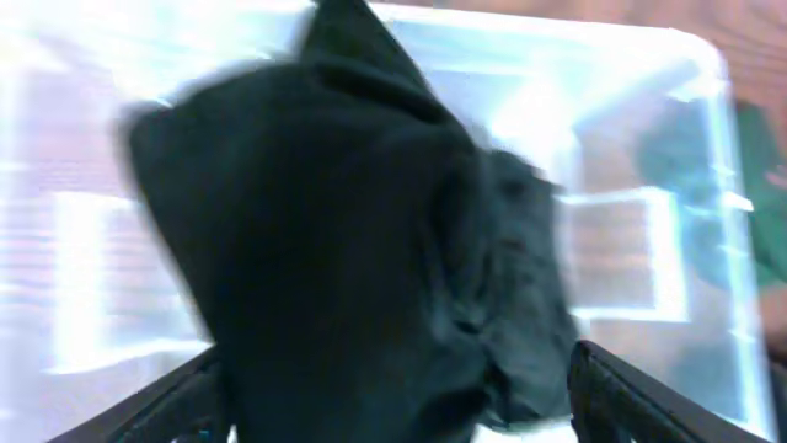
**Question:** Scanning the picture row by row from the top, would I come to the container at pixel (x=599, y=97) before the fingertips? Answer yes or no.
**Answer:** Yes

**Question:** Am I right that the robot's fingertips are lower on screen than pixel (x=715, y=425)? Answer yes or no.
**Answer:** No

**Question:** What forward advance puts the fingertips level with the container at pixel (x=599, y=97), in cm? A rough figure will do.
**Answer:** 25

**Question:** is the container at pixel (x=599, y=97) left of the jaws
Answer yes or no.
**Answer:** No

